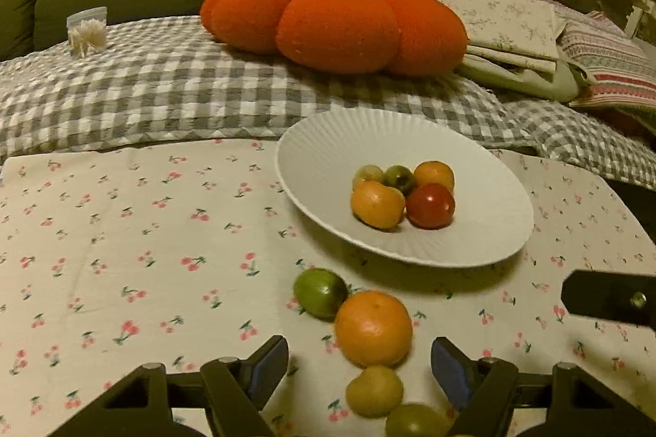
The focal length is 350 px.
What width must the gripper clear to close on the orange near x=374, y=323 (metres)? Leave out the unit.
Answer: 0.040
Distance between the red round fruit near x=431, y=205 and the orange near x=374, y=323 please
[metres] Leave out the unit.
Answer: 0.117
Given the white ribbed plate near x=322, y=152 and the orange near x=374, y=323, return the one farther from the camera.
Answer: white ribbed plate
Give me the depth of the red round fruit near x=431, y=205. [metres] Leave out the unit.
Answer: 0.251
